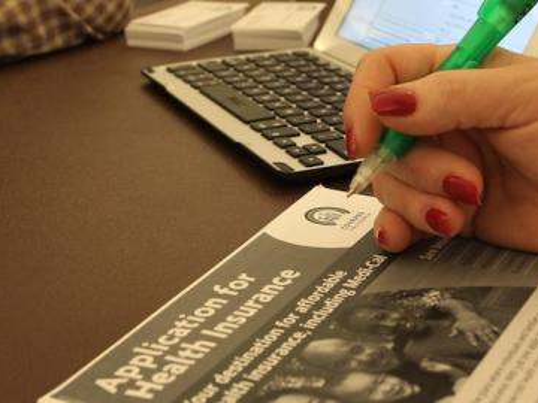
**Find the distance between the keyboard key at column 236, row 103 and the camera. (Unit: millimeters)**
The camera is 1028 mm from the keyboard key at column 236, row 103.

